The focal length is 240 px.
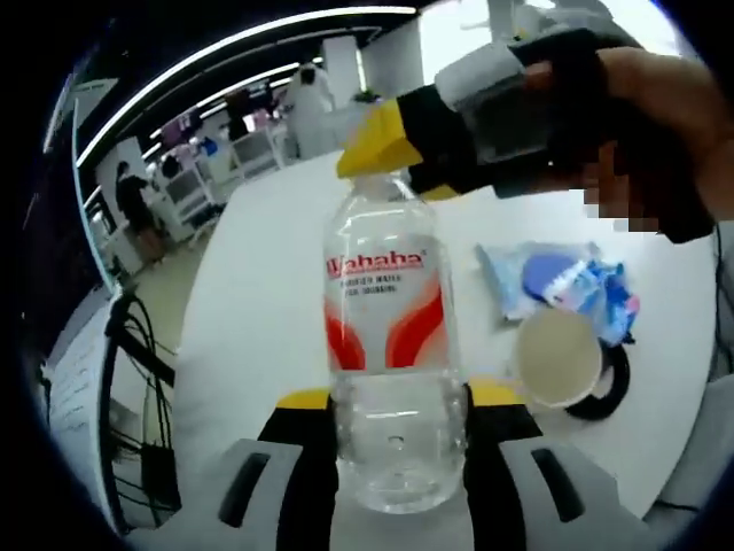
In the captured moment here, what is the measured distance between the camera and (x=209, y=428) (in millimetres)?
174

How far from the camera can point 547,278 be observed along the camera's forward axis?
255 mm

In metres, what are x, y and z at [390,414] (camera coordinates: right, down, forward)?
(0.000, 0.050, 0.083)

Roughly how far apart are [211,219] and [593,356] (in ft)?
10.715

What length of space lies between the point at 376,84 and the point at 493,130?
19.330ft

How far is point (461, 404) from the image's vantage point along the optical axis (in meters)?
0.086

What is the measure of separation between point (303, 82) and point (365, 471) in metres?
2.519

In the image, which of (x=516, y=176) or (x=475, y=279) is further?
(x=475, y=279)

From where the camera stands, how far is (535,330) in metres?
0.143

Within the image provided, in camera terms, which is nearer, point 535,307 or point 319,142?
point 535,307

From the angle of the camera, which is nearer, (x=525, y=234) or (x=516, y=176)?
(x=516, y=176)

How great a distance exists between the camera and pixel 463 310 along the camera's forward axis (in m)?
0.257

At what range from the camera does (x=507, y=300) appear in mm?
240

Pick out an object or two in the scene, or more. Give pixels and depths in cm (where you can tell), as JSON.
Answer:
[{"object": "white table", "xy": [264, 299], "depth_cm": 30.5}, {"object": "clear water bottle", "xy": [390, 344]}, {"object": "blue-and-white packet", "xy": [553, 284], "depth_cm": 23.6}, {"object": "white paper cup", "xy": [556, 358], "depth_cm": 12.9}]

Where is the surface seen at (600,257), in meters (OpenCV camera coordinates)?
(0.304, -0.036, 0.257)

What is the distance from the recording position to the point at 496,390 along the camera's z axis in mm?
90

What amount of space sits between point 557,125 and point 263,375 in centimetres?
30.2

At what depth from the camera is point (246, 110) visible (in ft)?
6.527
